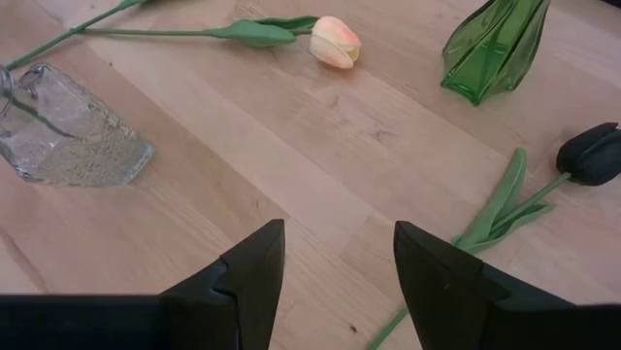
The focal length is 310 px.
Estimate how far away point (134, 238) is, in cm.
27.7
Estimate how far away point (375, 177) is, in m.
0.255
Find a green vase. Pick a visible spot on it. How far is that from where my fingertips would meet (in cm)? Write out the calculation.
Where the fingertips would meet: at (342, 229), depth ≈ 10.9 cm
Green vase: at (490, 44), depth ≈ 21.2 cm
Ahead = object depth - fingertip depth = 21.2 - 10.9 = 10.3 cm
Right of the fingertips ≈ 11.2 cm
Down from the fingertips ≈ -10.9 cm
Distance = sqrt(ahead^2 + right^2 + down^2) = sqrt(10.3^2 + 11.2^2 + (-10.9)^2) = 18.7 cm
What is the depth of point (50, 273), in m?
0.283
